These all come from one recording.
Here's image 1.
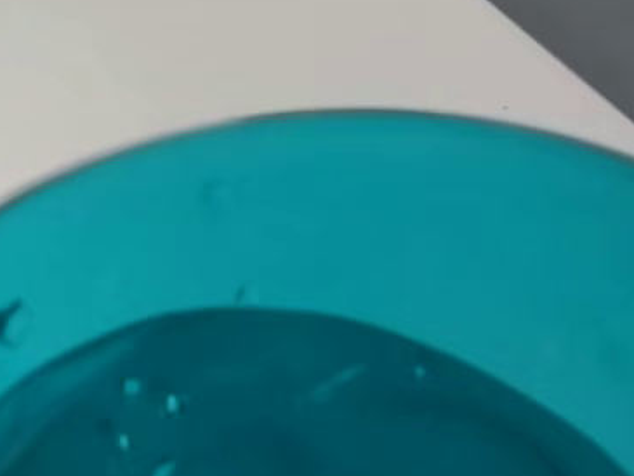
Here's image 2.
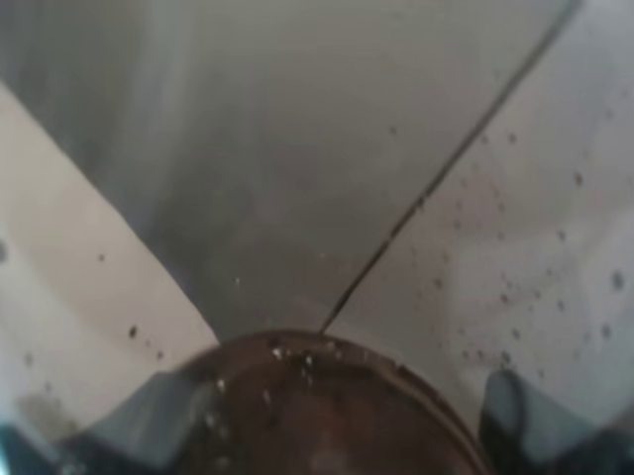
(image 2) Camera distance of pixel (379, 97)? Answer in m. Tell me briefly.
Pixel (379, 97) appears at a camera distance of 0.351 metres.
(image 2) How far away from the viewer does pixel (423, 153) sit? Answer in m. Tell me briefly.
The scene depth at pixel (423, 153) is 0.352 metres.
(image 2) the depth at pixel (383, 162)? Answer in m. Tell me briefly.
From the lens, pixel (383, 162) is about 0.365 metres away.
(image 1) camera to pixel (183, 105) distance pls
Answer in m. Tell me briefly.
Pixel (183, 105) has a depth from the camera of 0.400 metres.
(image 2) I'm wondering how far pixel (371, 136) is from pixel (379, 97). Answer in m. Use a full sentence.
Pixel (371, 136) lies at a distance from pixel (379, 97) of about 0.024 metres.
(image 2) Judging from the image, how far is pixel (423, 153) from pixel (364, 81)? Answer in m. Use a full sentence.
A straight line from pixel (423, 153) to pixel (364, 81) would be 0.054 metres long.
